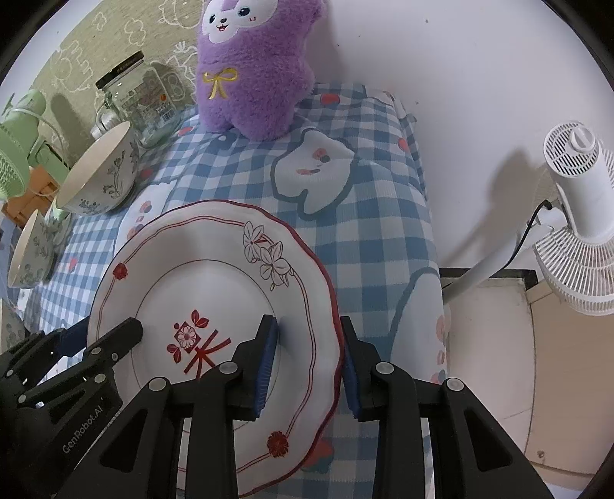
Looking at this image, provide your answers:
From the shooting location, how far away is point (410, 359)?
113 millimetres

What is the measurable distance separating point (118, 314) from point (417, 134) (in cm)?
43.4

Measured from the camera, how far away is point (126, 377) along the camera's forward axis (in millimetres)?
110

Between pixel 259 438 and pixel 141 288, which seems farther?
pixel 141 288

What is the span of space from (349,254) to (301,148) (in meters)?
0.11

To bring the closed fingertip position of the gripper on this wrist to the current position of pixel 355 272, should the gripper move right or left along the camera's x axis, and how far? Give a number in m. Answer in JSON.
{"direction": "right", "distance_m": 0.029}

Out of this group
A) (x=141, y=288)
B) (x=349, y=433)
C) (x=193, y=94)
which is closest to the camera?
(x=349, y=433)

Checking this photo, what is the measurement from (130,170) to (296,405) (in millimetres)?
255

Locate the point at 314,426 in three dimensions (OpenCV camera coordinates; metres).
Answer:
(0.004, 0.065, 0.079)

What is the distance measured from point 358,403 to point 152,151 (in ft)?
1.14

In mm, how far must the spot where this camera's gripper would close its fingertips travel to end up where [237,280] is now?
51

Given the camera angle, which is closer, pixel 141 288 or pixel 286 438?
pixel 286 438

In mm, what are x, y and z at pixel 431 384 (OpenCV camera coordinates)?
(47, 45, 71)

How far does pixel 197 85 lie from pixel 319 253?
0.703 feet

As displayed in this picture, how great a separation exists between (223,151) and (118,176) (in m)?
0.11

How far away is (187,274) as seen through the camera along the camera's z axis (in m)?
0.15

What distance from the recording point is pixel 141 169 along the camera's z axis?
0.761ft

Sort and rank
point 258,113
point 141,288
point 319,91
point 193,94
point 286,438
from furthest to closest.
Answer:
point 193,94
point 319,91
point 258,113
point 141,288
point 286,438

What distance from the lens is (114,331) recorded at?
106 mm

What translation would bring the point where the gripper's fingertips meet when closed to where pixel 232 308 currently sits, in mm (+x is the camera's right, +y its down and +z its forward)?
(-44, -10, 5)

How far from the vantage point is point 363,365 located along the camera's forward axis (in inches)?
3.16

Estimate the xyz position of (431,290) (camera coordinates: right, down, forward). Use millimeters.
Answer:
(74, 16, 124)

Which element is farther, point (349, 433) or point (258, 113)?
point (258, 113)

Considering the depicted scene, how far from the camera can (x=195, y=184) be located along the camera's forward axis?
19.1 cm

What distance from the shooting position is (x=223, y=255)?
143 millimetres

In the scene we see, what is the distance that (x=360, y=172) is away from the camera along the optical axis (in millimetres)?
162

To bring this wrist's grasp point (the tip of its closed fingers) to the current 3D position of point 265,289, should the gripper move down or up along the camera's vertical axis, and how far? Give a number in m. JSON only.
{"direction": "up", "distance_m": 0.022}
